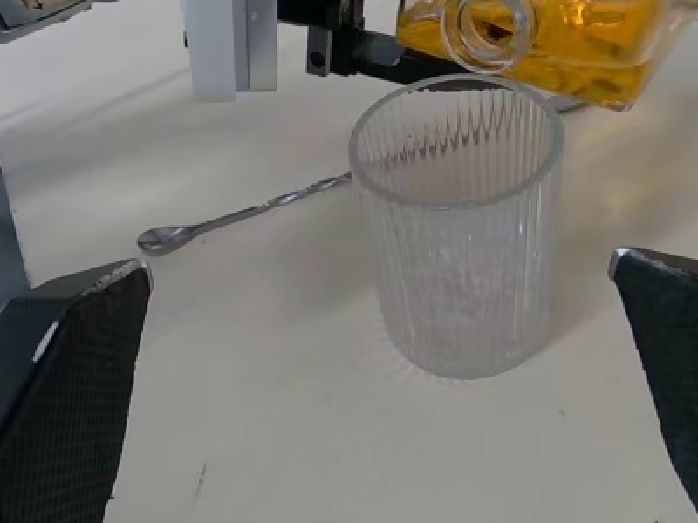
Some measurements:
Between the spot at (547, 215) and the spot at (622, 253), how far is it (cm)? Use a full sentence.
The segment joining the spot at (622, 253) and the spot at (547, 215) has a length of 11.5 cm.
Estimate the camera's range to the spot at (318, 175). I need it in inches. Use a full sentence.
The distance from the camera to the spot at (318, 175) is 13.9 in.
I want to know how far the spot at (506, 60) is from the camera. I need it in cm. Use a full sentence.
In camera coordinates, the spot at (506, 60) has a depth of 23.4 cm.
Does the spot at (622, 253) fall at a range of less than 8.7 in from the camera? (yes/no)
Yes.
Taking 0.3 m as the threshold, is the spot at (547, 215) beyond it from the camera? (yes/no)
No.
